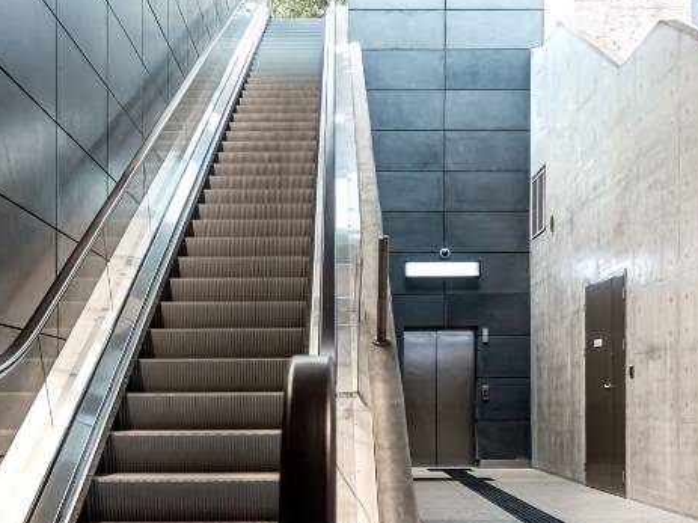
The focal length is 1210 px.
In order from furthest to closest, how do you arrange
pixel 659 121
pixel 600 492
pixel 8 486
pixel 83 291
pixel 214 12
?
pixel 214 12 → pixel 600 492 → pixel 659 121 → pixel 83 291 → pixel 8 486

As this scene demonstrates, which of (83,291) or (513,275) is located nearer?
(83,291)

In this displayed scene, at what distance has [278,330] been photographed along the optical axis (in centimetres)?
704

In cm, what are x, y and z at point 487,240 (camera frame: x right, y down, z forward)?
(207, -32, 1805)

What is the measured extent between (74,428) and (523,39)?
1396cm

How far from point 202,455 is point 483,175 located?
12.8 metres

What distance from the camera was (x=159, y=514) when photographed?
552 cm

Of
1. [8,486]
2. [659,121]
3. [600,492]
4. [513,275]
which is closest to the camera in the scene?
[8,486]

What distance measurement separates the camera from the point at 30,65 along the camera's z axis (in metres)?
6.32

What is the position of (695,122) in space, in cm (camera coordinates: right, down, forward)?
(265, -106, 920)

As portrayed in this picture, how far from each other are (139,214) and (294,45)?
9.02 metres

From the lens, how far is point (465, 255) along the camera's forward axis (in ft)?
59.2

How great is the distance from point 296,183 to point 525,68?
895cm

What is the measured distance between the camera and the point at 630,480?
11105 mm

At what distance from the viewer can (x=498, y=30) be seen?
1835 cm

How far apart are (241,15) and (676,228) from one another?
713 cm

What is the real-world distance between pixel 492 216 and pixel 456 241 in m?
0.66

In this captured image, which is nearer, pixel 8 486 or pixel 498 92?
pixel 8 486

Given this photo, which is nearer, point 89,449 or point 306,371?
point 306,371

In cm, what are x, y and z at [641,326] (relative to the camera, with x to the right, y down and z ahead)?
(261, 58, 1081)

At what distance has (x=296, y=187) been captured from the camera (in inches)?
400

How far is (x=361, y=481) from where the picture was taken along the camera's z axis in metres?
4.91

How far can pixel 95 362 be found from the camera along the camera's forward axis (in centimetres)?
615
